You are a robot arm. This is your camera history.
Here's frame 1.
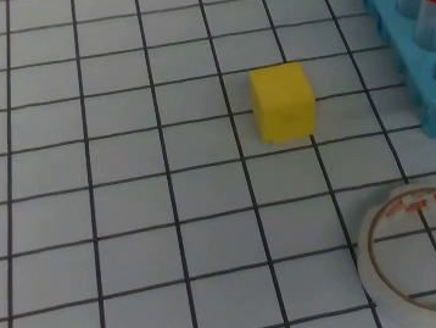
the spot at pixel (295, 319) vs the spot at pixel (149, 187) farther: The spot at pixel (149, 187)
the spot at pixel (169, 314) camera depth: 16.5 inches
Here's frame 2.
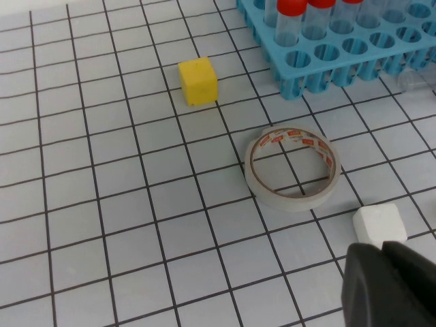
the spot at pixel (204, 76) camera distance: 18.0 inches
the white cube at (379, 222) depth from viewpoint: 14.7 inches
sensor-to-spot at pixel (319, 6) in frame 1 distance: 23.3 inches
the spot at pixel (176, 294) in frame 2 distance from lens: 14.0 inches
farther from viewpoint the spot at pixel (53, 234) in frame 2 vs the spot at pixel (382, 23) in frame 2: The spot at pixel (382, 23) in frame 2
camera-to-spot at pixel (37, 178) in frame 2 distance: 16.7 inches
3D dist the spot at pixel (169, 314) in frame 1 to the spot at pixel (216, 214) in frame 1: 2.8 inches
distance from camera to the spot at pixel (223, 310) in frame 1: 16.5 inches
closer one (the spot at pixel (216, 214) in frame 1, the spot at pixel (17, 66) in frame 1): The spot at pixel (216, 214) in frame 1
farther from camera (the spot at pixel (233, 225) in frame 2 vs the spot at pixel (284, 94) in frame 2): The spot at pixel (284, 94) in frame 2
